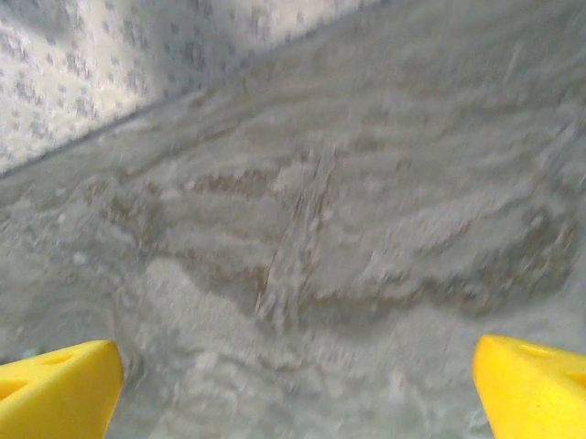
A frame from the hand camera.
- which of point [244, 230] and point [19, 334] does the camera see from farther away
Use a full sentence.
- Between point [19, 334] and point [244, 230], the one that lies farther from the camera is point [19, 334].
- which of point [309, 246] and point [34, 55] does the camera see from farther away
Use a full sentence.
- Between point [34, 55] and point [309, 246], the one that lies farther from the camera is point [34, 55].
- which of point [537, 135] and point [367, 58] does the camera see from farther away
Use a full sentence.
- Between point [367, 58] and point [537, 135], the one that lies farther from the camera is point [367, 58].
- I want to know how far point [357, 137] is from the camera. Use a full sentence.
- The distance between the camera and point [357, 137] comes out to 38.4 centimetres.
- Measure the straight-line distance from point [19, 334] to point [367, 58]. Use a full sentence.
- The straight-line distance between point [19, 334] and point [367, 58] is 56.5 centimetres.
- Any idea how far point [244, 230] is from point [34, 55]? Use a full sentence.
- The direct distance between point [244, 230] and point [34, 55] works out to 46.1 centimetres.
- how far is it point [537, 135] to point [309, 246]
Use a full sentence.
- The direct distance between point [537, 135] and point [309, 246] works out to 22.0 centimetres.
